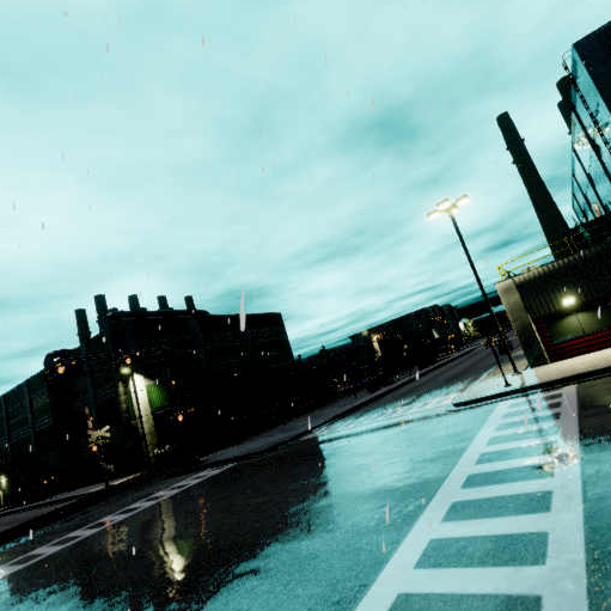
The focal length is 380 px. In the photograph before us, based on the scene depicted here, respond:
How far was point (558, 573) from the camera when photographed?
14.8 feet

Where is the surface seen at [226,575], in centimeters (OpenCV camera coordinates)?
(-153, 541, 803)

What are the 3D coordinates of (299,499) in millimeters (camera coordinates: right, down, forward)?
(-116, 5738, 11618)

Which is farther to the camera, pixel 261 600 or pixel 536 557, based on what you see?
pixel 261 600

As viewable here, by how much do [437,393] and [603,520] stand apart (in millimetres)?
20188

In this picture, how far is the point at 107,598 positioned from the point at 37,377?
52623 millimetres

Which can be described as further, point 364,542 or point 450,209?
point 450,209

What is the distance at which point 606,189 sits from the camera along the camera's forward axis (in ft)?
86.4

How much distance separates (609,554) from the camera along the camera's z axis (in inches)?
177

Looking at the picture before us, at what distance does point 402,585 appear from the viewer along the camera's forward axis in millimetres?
5471

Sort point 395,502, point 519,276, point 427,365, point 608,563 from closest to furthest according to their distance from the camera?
point 608,563 < point 395,502 < point 519,276 < point 427,365

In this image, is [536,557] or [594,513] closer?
[536,557]

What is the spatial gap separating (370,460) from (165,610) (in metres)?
7.48

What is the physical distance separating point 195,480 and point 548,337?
21172 millimetres

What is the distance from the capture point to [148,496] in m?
22.8

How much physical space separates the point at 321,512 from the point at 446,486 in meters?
3.24

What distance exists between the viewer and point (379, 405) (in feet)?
95.3

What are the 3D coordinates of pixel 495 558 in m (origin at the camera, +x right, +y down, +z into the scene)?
(2.66, 3.52, 5.25)

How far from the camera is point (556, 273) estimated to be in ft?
62.2

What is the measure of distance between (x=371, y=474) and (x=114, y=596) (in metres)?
6.83

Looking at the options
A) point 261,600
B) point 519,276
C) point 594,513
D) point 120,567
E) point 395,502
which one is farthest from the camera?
point 519,276

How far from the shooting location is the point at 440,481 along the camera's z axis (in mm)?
8925

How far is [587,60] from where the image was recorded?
1776 cm
